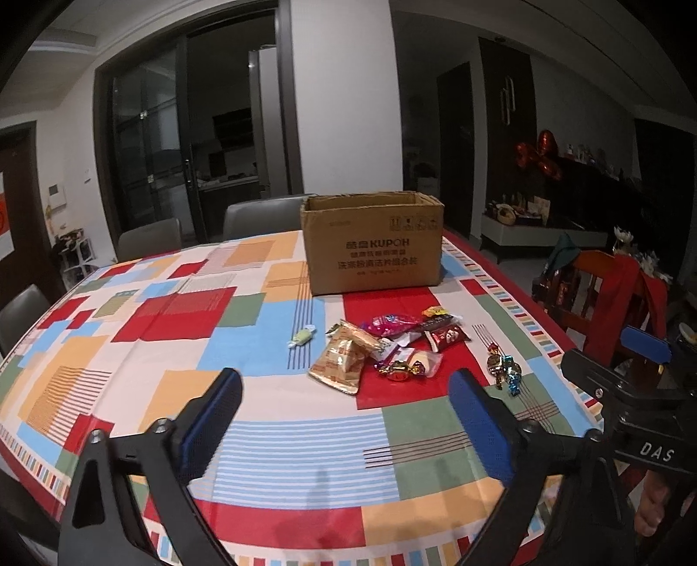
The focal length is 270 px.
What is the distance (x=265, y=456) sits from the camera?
0.216m

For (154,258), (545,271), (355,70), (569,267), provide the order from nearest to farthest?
(569,267), (545,271), (154,258), (355,70)

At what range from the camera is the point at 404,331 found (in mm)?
347

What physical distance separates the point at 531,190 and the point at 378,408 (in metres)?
2.949

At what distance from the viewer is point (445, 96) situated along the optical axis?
254.0 cm

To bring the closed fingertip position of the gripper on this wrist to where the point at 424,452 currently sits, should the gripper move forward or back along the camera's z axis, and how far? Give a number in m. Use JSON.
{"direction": "forward", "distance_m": 0.081}

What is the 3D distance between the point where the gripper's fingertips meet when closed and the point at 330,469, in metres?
0.143

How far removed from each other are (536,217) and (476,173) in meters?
0.781

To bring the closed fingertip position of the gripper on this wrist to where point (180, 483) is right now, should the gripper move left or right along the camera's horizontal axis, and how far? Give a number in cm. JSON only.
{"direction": "left", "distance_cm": 4.0}

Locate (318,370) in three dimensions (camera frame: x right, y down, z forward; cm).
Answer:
(-3.2, 8.8, 30.8)

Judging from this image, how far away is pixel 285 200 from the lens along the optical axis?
2.900ft

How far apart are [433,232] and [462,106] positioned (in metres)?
2.991

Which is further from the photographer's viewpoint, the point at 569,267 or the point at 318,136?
the point at 318,136

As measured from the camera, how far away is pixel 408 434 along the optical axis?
0.758 ft

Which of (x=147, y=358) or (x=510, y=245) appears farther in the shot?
(x=510, y=245)

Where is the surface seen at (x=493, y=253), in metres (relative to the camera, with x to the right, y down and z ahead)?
(1.490, -0.429, 2.383)

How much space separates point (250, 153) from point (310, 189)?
8.466 ft

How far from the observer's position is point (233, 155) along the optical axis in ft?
10.807

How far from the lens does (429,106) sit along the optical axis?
9.645 feet

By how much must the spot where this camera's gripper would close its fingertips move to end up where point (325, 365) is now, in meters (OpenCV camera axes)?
(-0.022, 0.046, 0.171)

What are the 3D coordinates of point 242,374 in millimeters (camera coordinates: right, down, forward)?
(-131, 100, 315)

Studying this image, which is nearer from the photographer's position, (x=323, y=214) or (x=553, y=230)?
(x=323, y=214)

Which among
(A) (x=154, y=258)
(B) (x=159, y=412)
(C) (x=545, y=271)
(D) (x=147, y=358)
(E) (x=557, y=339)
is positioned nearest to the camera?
(B) (x=159, y=412)

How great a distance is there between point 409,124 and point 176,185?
11.110 ft

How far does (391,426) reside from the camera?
0.796ft

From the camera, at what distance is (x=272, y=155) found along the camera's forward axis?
152.0 cm

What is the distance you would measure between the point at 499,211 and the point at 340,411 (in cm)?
244.0
